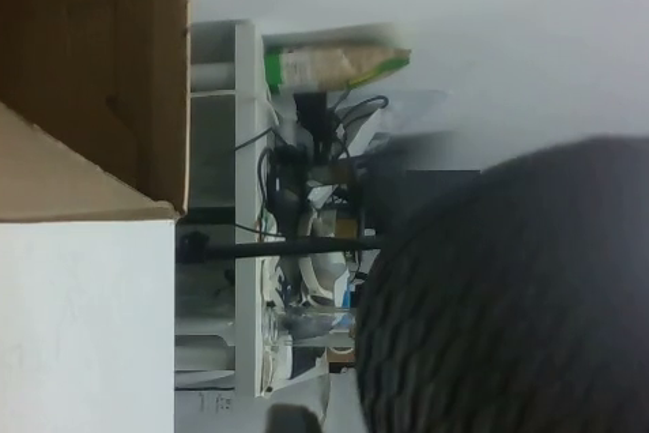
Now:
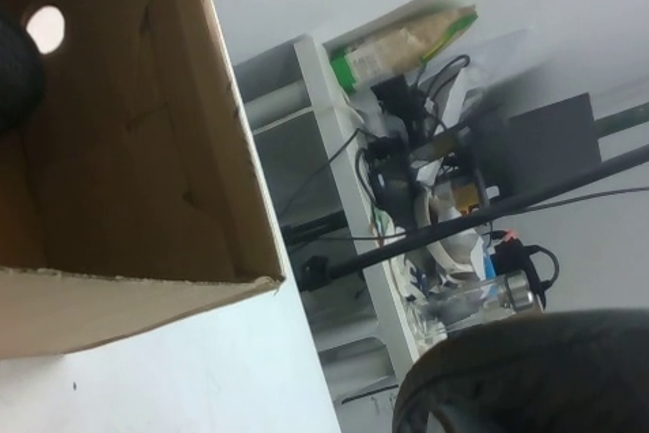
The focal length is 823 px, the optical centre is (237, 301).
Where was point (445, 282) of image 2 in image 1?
[304, 301]
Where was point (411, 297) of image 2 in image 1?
[271, 303]
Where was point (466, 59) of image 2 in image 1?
[384, 101]
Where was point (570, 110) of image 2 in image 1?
[461, 181]
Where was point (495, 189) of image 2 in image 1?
[372, 231]
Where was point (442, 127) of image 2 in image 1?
[346, 154]
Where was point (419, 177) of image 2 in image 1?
[311, 196]
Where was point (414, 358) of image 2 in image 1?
[257, 363]
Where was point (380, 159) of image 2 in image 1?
[282, 165]
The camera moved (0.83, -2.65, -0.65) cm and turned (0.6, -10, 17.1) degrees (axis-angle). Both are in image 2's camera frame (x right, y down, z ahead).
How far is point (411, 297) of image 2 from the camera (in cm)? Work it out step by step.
Same point in image 1: (271, 303)
Lens distortion: small
With the camera's turn undone = (271, 303) rotated by (-0.6, 10, -17.1) degrees = (416, 280)
Parallax in y = 280 − 297 = -17 px
Pixels from centre = 280 − 301 = -21 px
Depth = (focal length × move down − pixels from centre × move ahead) ÷ parallax = (823 × (-2.65) − (-21) × (-0.65)) ÷ (-17) = (-2180.95 − 13.65) ÷ (-17) = -2194.6 ÷ (-17) = 129.1 cm
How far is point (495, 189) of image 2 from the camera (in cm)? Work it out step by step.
Same point in image 1: (372, 231)
Lens distortion: small
With the camera's turn undone = (372, 231) rotated by (-0.6, 10, -17.1) degrees = (496, 177)
Parallax in y = 177 − 189 = -12 px
Pixels from centre = 177 − 301 = -124 px
Depth = (focal length × move down − pixels from centre × move ahead) ÷ parallax = (823 × (-2.65) − (-124) × (-0.65)) ÷ (-12) = (-2180.95 − 80.6) ÷ (-12) = -2261.55 ÷ (-12) = 188.5 cm
